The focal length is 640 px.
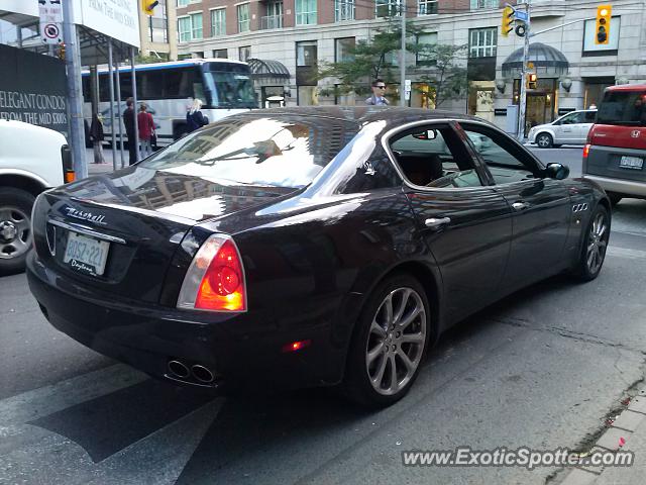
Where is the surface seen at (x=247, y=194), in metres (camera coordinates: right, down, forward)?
(-0.38, -0.24, 3.19)

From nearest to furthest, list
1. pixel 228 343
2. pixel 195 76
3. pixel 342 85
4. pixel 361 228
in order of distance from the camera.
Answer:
pixel 228 343
pixel 361 228
pixel 195 76
pixel 342 85

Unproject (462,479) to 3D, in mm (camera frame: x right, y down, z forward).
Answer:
(628, 1064, 2867)

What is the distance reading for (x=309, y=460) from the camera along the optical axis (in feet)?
9.77

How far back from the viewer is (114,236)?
9.80 ft

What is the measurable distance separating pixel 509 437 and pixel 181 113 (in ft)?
78.0

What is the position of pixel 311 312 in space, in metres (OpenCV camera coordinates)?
(-0.05, 0.32, 2.91)

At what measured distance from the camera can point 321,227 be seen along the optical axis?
301cm

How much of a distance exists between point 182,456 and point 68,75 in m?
8.28

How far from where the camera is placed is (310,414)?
3.41 m

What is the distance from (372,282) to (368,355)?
397 mm

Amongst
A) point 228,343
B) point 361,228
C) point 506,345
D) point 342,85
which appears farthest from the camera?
point 342,85

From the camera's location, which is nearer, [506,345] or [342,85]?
[506,345]

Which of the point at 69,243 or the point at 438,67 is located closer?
the point at 69,243

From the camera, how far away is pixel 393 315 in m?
3.44

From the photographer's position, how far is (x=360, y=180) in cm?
340

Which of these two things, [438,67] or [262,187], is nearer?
[262,187]

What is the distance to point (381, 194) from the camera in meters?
3.43

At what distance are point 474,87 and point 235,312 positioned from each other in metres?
41.7

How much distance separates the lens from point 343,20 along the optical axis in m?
47.1

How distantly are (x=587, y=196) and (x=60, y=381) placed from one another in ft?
14.7

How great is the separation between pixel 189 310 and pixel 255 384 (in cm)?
44

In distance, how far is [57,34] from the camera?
9266mm
